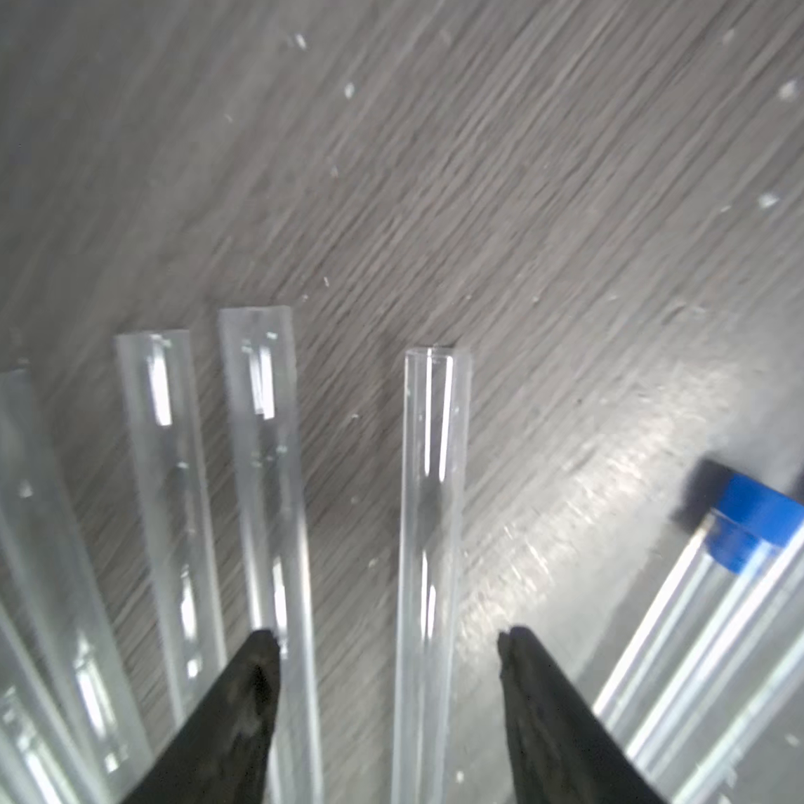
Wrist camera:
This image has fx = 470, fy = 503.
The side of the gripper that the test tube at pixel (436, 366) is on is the right.
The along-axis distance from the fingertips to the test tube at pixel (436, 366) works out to 4.4cm.
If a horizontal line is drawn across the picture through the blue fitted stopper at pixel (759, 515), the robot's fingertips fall below it.
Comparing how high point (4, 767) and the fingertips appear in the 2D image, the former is lower.
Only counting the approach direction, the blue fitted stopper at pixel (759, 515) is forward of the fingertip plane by 2.3cm.
